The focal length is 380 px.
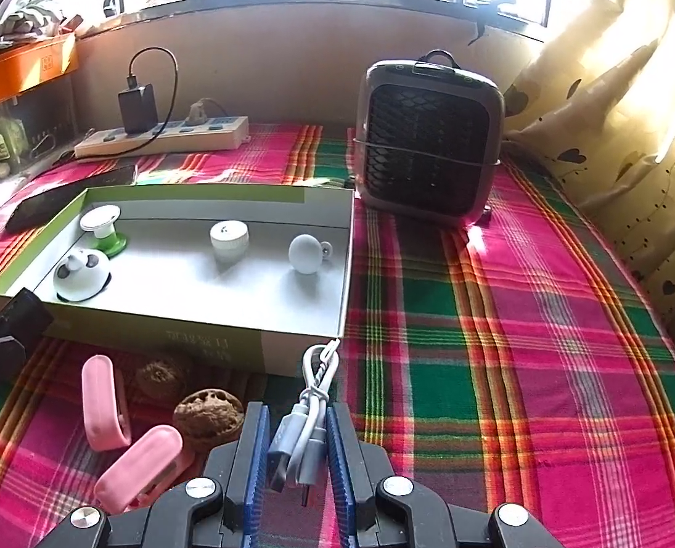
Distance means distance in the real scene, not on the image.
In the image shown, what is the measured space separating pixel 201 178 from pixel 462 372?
1.038 feet

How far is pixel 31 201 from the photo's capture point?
0.33 metres

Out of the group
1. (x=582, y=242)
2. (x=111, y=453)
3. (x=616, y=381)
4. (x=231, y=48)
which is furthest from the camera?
(x=231, y=48)

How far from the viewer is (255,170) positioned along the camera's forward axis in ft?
1.30

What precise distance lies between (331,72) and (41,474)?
584mm

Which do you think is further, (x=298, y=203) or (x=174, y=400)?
(x=298, y=203)

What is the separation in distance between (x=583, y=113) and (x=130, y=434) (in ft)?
1.88

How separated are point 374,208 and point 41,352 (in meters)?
0.28

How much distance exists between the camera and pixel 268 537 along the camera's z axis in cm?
12.6

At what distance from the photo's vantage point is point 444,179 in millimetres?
287

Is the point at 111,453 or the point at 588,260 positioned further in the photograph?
the point at 588,260

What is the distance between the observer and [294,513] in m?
0.14

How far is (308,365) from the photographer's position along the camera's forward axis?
13.3 centimetres

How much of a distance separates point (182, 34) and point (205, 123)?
20.7 centimetres

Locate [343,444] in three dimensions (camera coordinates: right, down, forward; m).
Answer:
(0.002, 0.043, 0.089)

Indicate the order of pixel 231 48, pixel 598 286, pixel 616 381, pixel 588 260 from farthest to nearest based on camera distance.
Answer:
pixel 231 48 > pixel 588 260 > pixel 598 286 > pixel 616 381

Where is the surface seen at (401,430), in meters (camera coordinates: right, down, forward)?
(0.032, 0.074, 0.171)

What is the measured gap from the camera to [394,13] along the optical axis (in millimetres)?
457

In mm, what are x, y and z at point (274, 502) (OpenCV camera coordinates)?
(-25, 96, 139)

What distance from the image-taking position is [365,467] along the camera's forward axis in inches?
3.17

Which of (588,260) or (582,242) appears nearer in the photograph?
(588,260)

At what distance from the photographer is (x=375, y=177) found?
308 mm

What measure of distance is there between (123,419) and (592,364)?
0.28 metres
